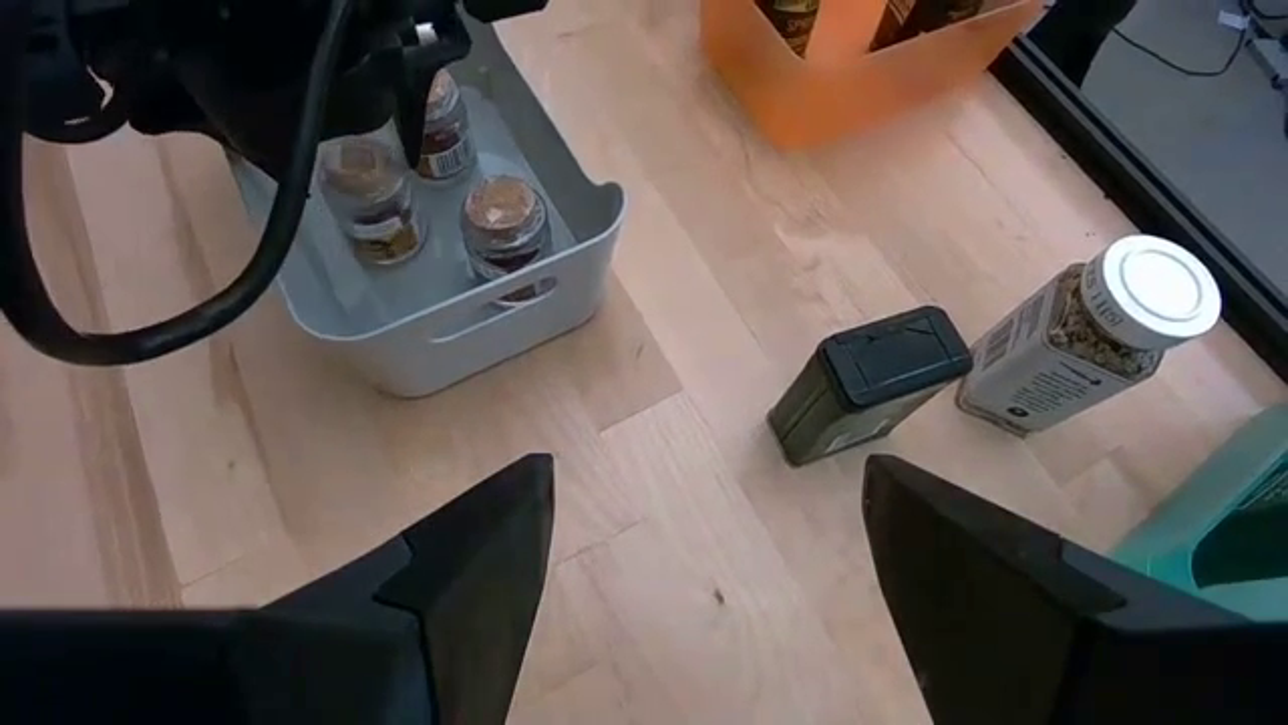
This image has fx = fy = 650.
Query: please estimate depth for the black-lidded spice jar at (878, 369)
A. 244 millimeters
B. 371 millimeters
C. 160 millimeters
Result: A
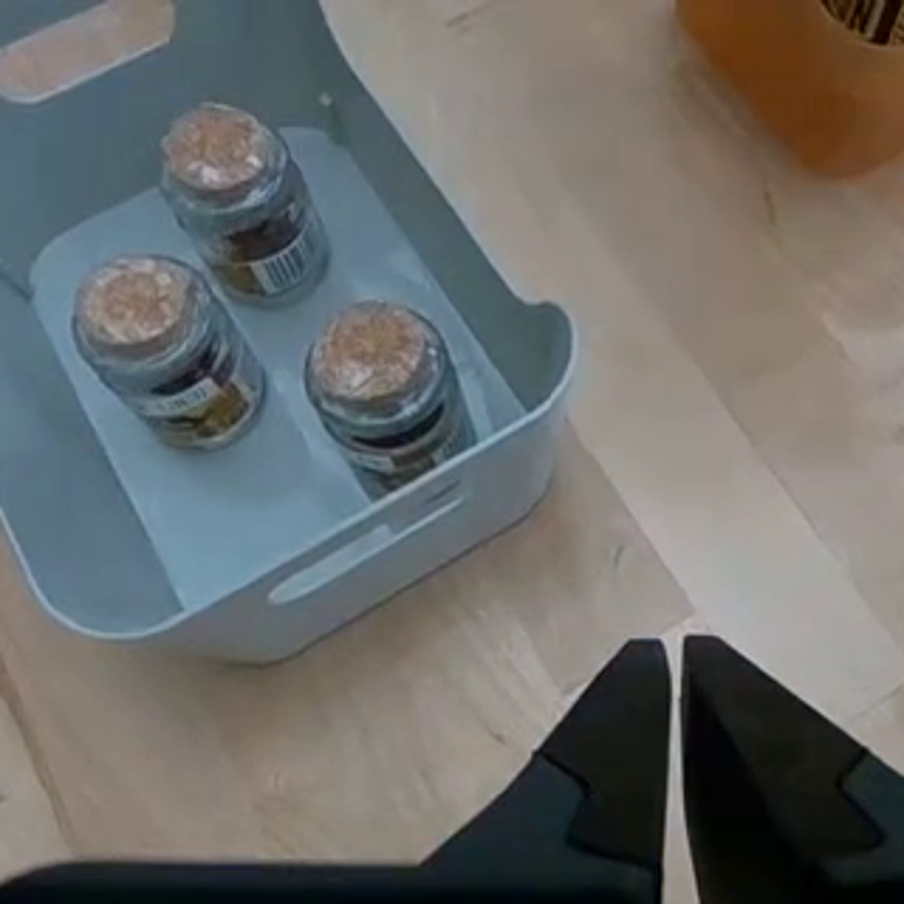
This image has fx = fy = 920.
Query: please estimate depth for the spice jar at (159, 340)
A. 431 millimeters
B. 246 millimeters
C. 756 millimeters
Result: B
